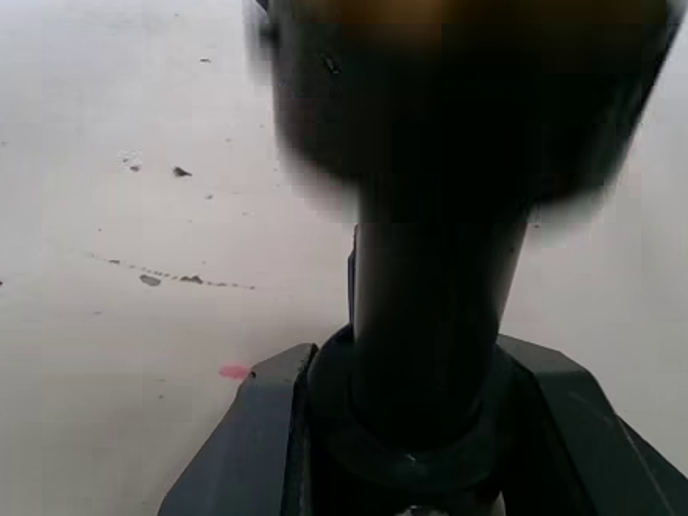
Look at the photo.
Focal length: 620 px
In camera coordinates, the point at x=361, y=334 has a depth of 0.068 m.
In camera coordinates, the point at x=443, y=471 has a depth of 0.071 m.
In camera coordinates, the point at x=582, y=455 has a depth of 0.063 m.
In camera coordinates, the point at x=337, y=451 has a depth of 0.072 m.
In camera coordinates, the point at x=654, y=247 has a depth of 0.141 m.
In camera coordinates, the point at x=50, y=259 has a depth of 0.125 m.
